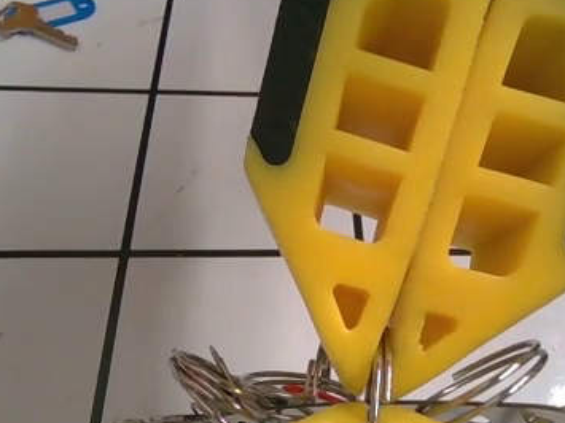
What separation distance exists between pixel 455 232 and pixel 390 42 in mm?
31

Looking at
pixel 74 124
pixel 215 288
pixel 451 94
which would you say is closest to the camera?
pixel 451 94

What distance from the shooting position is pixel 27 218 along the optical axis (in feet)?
0.934

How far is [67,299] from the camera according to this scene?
0.856 feet

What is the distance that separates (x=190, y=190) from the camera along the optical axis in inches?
11.64

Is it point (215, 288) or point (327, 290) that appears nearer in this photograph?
point (327, 290)

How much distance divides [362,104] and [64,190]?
0.763ft

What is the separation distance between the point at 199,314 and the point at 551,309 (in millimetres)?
147

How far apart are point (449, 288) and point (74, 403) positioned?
0.187 meters

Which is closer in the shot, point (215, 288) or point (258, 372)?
point (258, 372)

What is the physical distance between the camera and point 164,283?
0.265 meters

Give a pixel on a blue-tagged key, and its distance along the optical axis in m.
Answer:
[43, 19], 0.368 m

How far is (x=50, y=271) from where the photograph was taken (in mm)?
268

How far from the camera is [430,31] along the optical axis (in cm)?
8.6

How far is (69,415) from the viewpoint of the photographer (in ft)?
0.762

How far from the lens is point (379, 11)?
85mm

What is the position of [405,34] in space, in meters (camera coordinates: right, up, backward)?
(0.018, 0.026, -0.089)

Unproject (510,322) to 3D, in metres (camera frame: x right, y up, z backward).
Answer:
(0.032, -0.016, -0.086)
